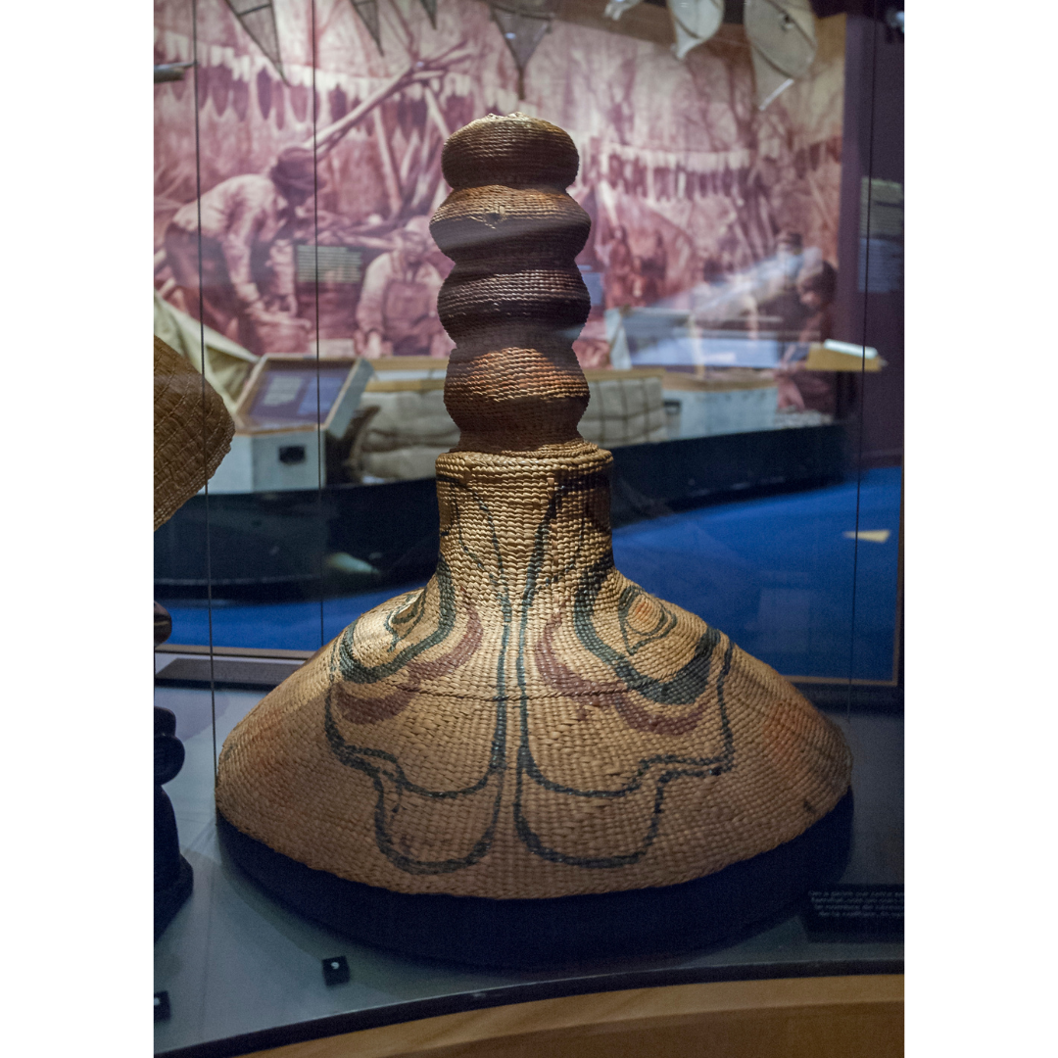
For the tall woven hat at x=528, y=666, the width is thirty-four centimetres.
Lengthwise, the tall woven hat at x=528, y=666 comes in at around fifty-three centimetres.
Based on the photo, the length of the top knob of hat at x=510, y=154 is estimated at eight centimetres.
